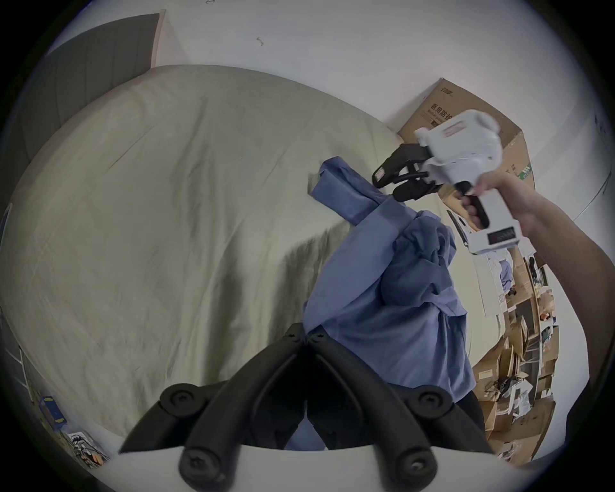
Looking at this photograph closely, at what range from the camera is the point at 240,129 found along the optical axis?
0.28m

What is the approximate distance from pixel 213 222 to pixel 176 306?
0.10m

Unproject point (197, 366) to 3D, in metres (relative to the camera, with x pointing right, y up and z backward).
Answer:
(-0.096, -0.104, -0.116)

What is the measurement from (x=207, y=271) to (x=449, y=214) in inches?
31.02

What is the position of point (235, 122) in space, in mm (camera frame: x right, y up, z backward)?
(-143, 245, -286)

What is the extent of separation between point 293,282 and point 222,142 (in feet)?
0.82

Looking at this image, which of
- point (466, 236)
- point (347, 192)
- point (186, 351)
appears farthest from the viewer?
point (466, 236)

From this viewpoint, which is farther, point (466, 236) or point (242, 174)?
point (466, 236)

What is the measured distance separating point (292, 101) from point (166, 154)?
1.440ft

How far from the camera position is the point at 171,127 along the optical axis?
219mm

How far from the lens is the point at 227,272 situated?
6.57 inches

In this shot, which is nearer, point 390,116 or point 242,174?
point 242,174

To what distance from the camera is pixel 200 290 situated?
0.15m

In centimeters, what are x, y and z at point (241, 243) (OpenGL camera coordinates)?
(-7.1, 0.3, -18.6)

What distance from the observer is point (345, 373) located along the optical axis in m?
0.06

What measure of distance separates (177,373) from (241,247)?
0.14 metres

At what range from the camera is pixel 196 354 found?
0.12 meters

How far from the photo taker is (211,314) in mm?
143

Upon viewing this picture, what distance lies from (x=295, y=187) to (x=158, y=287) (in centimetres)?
21.8

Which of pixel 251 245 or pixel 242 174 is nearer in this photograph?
pixel 251 245

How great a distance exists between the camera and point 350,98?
753mm

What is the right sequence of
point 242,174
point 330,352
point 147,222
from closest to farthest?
point 330,352 → point 147,222 → point 242,174

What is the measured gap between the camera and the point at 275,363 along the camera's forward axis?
0.07m
